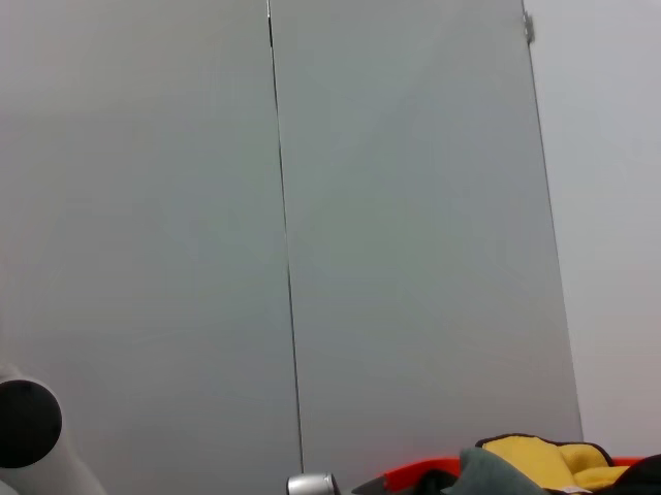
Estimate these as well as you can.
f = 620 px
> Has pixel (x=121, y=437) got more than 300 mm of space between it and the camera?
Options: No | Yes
Yes
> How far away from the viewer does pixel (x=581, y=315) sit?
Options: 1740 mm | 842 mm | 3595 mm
842 mm
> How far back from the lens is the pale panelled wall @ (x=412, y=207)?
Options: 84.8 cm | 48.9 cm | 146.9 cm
84.8 cm
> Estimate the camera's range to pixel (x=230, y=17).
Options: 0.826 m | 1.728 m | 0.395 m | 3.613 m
0.826 m
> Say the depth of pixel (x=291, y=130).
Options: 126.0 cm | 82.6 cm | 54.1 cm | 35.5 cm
82.6 cm
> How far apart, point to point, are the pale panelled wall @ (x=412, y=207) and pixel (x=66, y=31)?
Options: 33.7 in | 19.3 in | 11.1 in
19.3 in
